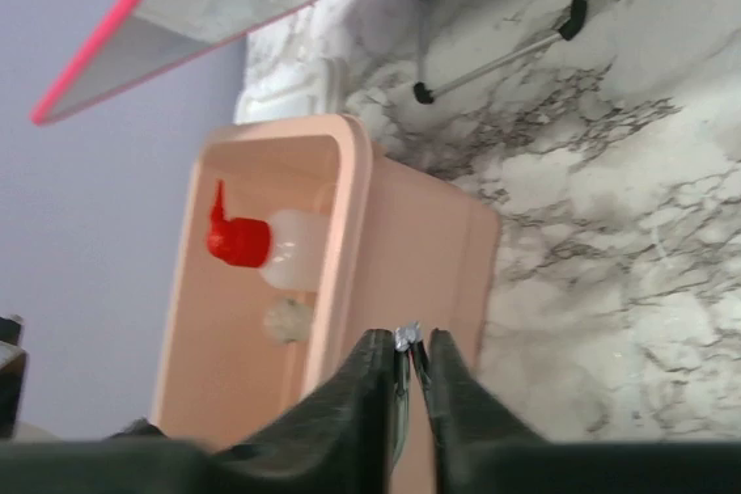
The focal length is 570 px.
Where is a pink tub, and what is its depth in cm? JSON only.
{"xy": [411, 241], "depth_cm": 31.8}
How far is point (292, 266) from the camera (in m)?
0.39
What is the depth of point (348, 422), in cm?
8.5
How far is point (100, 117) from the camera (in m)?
0.66
